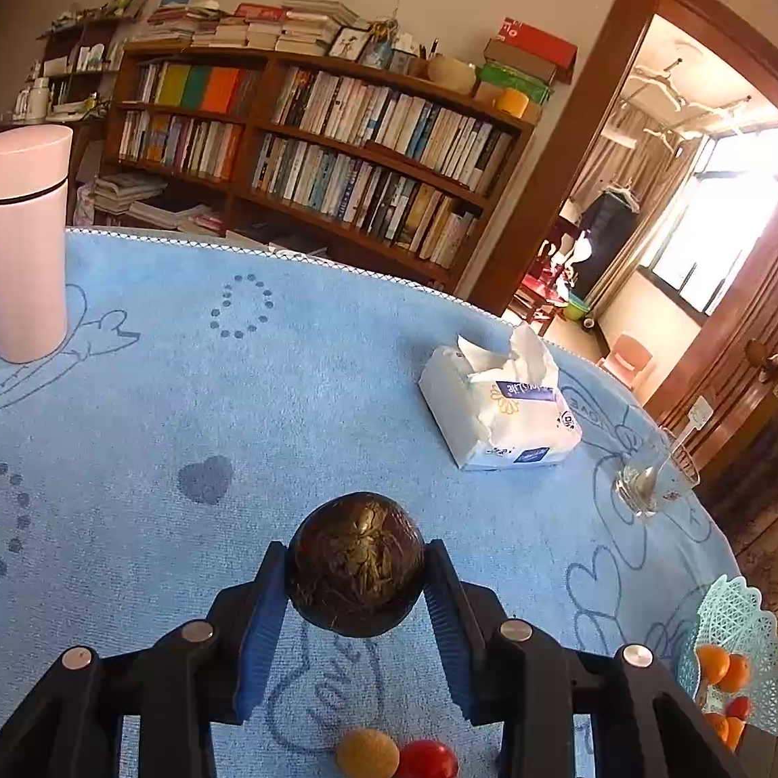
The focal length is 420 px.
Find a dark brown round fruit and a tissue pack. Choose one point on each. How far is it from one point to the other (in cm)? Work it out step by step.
Dark brown round fruit: pixel (358, 550), depth ~ 10.7 cm
Tissue pack: pixel (501, 412), depth ~ 28.8 cm
Offset across the image ~ 11.6 cm
Depth offset = 28.8 - 10.7 = 18.1 cm
Distance = sqrt(offset across the image**2 + depth offset**2) = sqrt(11.6**2 + 18.1**2) = 21.5 cm
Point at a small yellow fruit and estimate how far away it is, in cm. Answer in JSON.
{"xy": [365, 755], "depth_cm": 14.0}
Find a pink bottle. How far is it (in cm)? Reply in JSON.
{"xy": [27, 284], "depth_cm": 18.8}
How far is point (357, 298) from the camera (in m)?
0.365
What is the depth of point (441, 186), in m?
0.990
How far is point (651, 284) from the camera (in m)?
3.096
